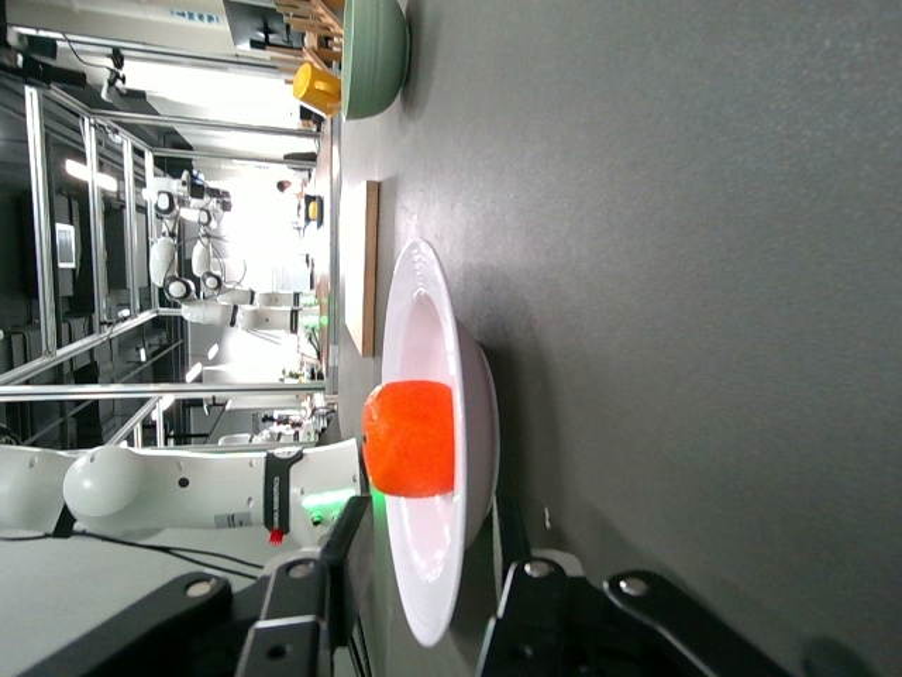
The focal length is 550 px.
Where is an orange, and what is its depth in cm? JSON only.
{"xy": [409, 415], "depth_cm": 27.6}
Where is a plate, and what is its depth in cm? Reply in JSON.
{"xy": [427, 346], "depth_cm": 35.2}
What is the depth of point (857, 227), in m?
0.099
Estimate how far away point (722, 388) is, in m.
0.130
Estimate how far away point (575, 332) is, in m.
0.199
